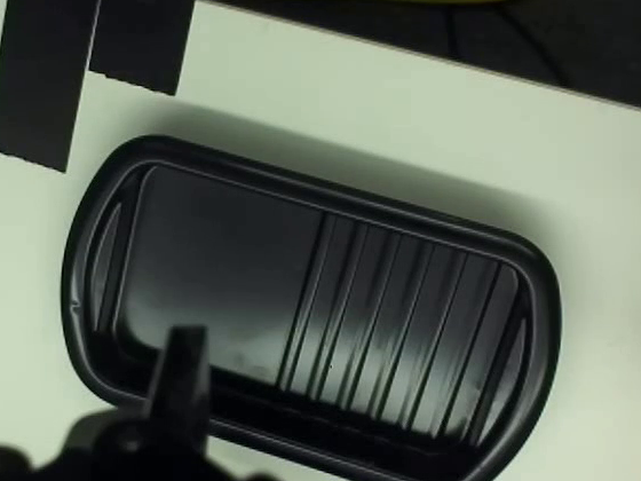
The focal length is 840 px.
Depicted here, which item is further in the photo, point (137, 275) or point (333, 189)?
point (137, 275)

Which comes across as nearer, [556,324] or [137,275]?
[556,324]

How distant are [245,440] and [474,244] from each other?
161 millimetres

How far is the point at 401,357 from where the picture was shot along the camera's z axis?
456 millimetres

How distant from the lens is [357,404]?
1.531 feet

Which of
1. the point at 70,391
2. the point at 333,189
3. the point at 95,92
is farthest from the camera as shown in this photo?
the point at 70,391

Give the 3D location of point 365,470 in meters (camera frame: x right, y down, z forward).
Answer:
(0.023, 0.121, 0.445)

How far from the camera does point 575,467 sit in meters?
0.46

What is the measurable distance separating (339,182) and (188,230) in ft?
0.28

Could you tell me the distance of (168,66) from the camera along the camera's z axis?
0.43 m

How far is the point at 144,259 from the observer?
45.9cm

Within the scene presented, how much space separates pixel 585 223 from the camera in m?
0.43

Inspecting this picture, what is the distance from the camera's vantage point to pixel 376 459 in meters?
0.45

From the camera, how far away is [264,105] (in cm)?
43.3

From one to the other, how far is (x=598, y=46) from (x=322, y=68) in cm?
81.4

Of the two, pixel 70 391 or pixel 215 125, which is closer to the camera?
pixel 215 125

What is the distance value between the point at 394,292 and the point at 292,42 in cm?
13.9

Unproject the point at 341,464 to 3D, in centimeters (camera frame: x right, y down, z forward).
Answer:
(1.1, 11.9, 44.6)

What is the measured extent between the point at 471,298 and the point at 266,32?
172mm

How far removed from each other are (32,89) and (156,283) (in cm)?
12.4

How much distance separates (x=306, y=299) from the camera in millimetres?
454

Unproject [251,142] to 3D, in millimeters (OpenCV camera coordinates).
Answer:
(-37, -51, 438)

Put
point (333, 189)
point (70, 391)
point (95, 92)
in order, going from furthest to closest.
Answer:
point (70, 391), point (95, 92), point (333, 189)
